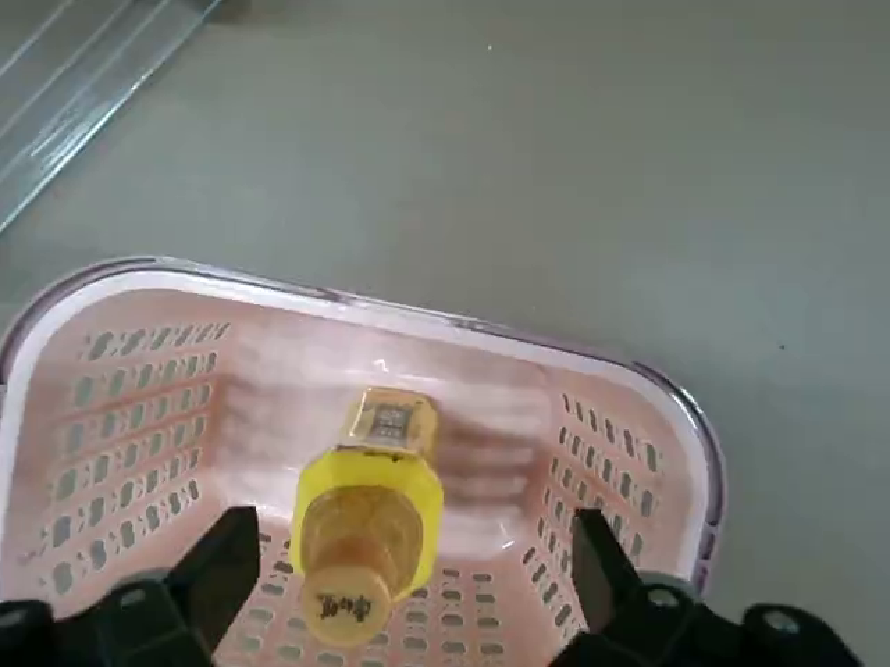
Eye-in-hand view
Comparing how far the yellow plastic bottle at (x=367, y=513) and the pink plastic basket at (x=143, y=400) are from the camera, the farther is the pink plastic basket.
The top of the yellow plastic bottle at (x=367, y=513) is 0.23 m above the tabletop.
